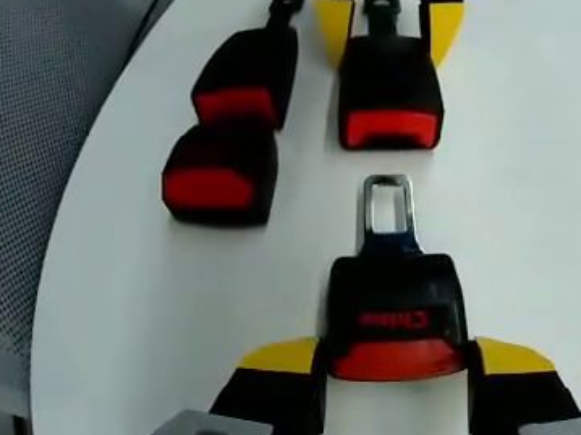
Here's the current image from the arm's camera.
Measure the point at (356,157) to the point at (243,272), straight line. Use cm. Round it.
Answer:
About 8cm.
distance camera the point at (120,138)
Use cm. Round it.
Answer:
About 22cm.
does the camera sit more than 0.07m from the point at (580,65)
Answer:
Yes.
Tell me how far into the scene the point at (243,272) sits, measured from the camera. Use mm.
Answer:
About 162mm.
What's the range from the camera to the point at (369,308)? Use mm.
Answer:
About 115mm.
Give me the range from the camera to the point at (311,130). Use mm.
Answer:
About 189mm.
